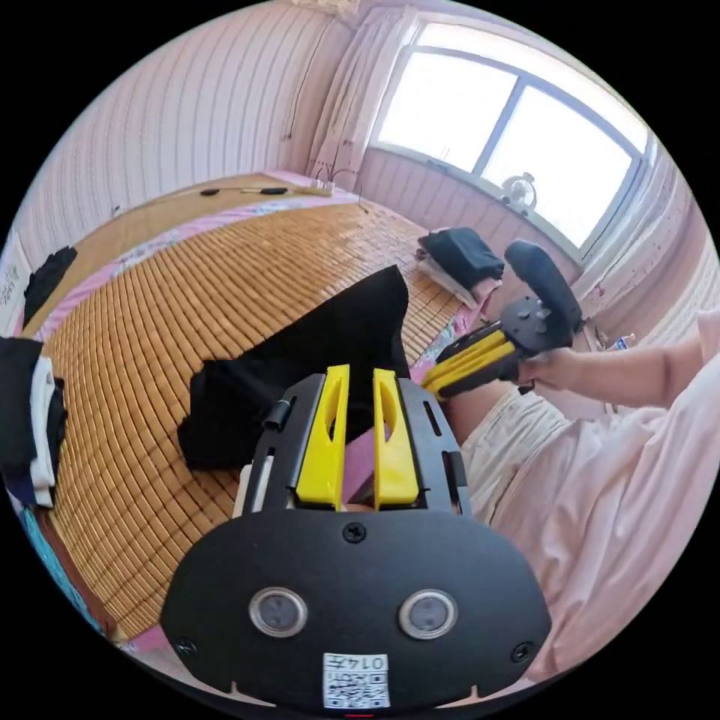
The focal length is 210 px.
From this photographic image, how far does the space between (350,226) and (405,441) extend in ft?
2.96

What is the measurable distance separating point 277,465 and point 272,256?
607mm

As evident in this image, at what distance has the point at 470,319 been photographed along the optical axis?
63.4 cm

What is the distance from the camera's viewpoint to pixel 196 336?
0.32 meters

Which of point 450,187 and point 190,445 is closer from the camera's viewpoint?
point 190,445

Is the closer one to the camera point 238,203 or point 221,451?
point 221,451

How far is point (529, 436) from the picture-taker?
0.804 ft

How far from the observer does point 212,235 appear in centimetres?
51.8

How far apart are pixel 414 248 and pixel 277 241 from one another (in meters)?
0.53

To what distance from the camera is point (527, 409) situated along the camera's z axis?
0.29 m

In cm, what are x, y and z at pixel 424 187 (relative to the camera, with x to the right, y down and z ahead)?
(47.1, -135.9, 120.6)

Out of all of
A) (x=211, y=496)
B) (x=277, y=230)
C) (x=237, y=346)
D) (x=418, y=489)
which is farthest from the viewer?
(x=277, y=230)

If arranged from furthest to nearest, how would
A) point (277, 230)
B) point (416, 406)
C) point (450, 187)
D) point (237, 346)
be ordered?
point (450, 187)
point (277, 230)
point (237, 346)
point (416, 406)

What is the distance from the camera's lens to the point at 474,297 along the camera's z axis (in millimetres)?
628

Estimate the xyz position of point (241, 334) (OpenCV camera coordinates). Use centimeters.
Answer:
(-22.7, -6.0, 35.4)

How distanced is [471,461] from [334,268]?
0.56 m

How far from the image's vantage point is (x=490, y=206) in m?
1.03

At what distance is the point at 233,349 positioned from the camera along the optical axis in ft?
1.09

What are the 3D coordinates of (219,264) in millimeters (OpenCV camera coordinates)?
(-381, -273, 445)

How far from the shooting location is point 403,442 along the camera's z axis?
3.03 inches

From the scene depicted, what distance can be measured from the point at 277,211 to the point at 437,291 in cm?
72.9

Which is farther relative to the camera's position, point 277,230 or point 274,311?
point 277,230

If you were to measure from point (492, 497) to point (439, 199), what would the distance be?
5.821 ft
